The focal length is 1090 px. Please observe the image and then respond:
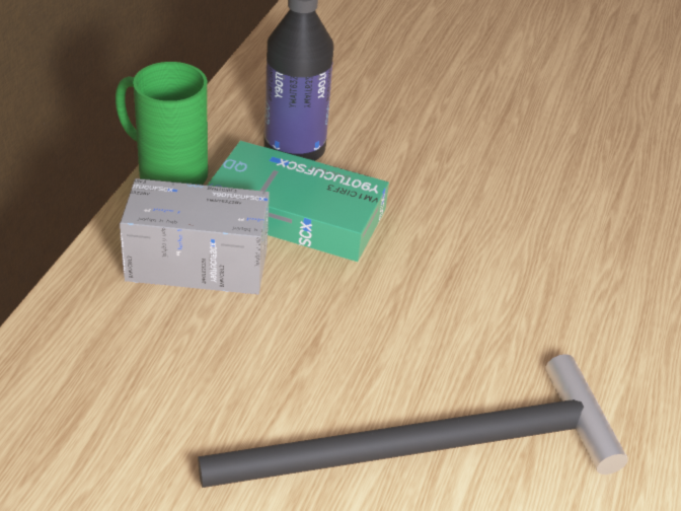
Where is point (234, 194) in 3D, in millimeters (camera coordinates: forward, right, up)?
(1021, -99, 57)

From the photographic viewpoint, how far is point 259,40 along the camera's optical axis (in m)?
1.360

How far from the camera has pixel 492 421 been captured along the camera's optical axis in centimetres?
90.4

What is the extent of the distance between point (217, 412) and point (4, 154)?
2.121 feet

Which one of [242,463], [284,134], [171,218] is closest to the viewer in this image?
[242,463]

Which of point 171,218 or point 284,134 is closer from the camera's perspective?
point 171,218

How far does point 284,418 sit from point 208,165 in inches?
13.83

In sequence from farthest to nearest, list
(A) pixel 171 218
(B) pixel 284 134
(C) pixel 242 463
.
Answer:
(B) pixel 284 134
(A) pixel 171 218
(C) pixel 242 463

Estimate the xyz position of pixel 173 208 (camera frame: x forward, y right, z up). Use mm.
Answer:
(999, -153, 43)

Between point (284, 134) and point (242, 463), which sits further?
point (284, 134)

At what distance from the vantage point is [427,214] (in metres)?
1.134

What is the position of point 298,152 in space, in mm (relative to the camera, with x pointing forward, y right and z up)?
(1169, -45, 110)

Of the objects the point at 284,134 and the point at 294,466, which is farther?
the point at 284,134

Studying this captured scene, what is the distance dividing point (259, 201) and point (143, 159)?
166 mm

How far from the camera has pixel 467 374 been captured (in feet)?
3.197

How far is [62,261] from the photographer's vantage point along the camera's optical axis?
3.422 ft

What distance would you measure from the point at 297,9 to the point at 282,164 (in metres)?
0.156

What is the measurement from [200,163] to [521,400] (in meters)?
0.408

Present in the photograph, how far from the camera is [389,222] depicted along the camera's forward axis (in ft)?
3.674

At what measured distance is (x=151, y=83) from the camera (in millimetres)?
1106

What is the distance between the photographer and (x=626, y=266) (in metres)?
1.097

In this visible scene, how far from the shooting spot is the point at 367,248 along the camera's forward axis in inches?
42.82

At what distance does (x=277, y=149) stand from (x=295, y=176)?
0.081 m
